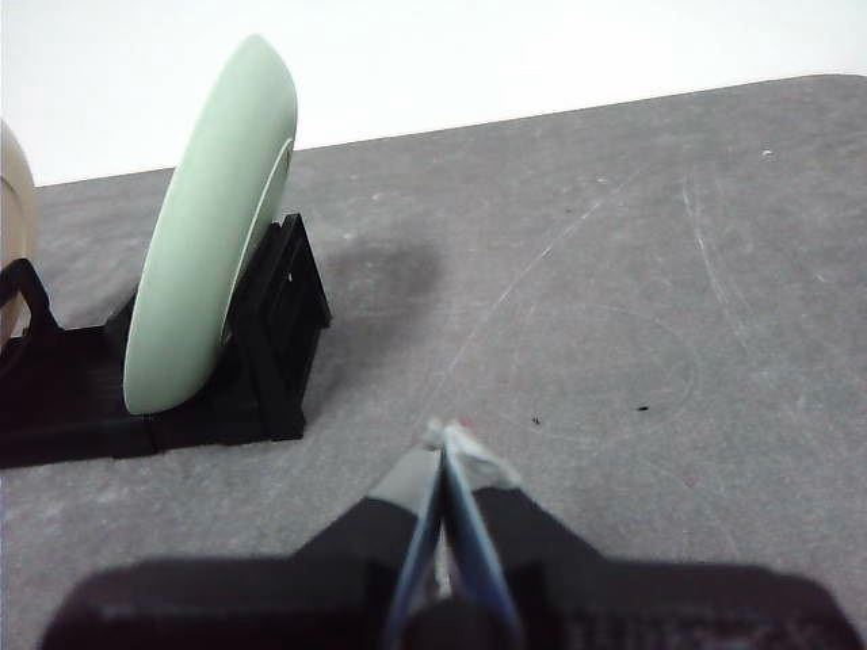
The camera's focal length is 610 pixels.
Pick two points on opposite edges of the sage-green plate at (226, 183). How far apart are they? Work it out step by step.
Actual span ~ 17.4 cm
Edge pixels: (136, 413), (279, 58)
Apparent span = sqrt((279 - 136)**2 + (413 - 58)**2) = 383 px
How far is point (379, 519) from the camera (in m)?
0.088
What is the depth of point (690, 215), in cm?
45.9
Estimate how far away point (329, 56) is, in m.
0.700
